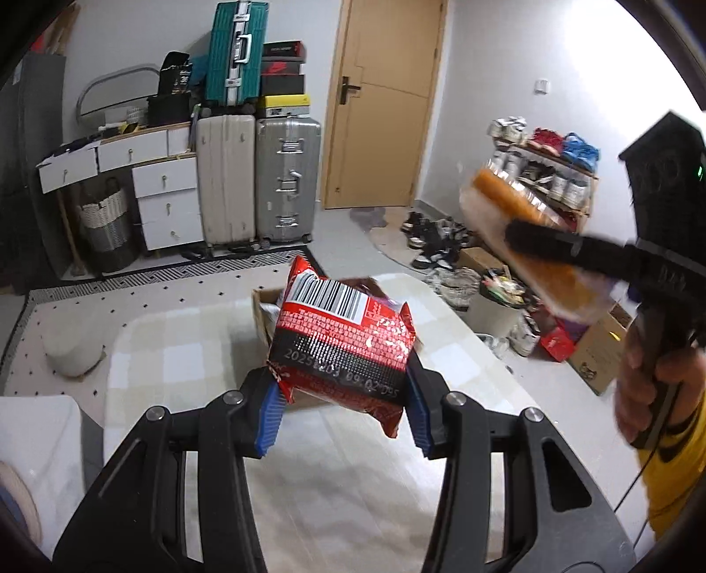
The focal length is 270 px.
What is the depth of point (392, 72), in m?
2.056
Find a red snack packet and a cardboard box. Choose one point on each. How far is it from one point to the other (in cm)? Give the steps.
Red snack packet: pixel (342, 347), depth ≈ 8.8 cm
Cardboard box: pixel (474, 257), depth ≈ 177.9 cm
Offset across the image ≈ 94.2 cm
Depth offset = 177.9 − 8.8 = 169.1 cm
Total distance = √(offset across the image² + depth offset²) = √(94.2² + 169.1²) = 193.6 cm
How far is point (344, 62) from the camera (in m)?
1.844
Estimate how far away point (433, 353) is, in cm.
53.6
